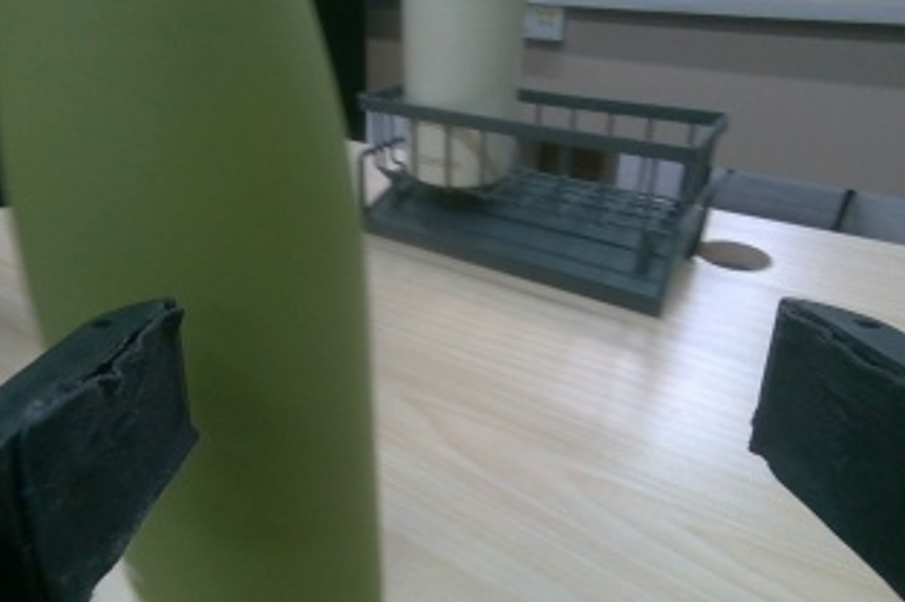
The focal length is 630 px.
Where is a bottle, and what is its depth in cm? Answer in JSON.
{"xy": [168, 108], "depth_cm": 9.9}
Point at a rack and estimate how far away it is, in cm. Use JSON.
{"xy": [563, 191], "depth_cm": 44.9}
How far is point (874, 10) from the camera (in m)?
1.221
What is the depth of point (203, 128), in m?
0.101
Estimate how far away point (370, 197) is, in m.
0.545
